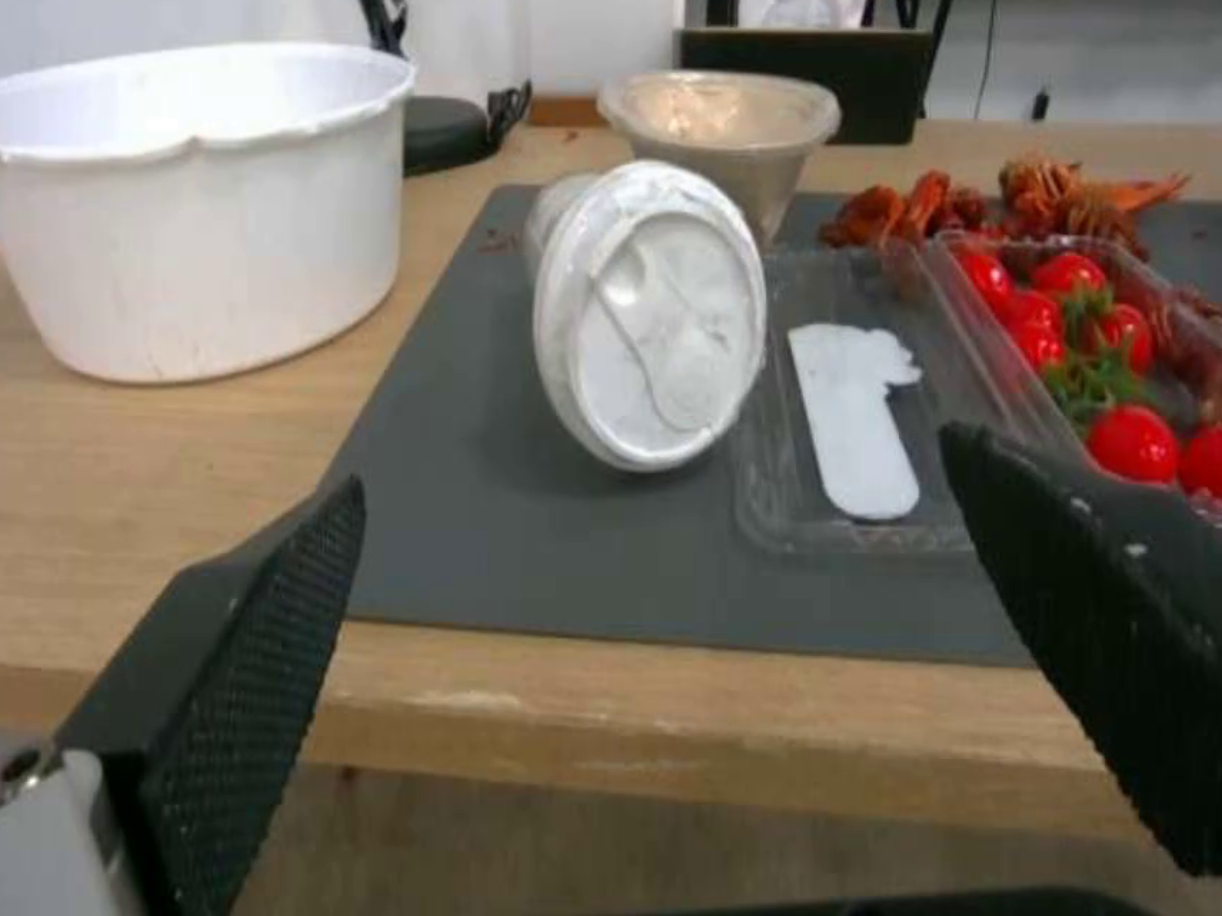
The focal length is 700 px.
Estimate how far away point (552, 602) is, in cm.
22.4
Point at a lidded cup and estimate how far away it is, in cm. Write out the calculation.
Location: (649, 313)
Opposite edges: (532, 327), (767, 305)
Span in the image = sqrt((767 - 532)^2 + (327 - 305)^2) = 236 px
True span: about 8.4 cm
Depth = focal length * true span / span in the image = 700 * 8.4 / 236 = 24.9 cm
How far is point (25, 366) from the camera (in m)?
0.36
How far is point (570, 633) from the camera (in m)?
0.21
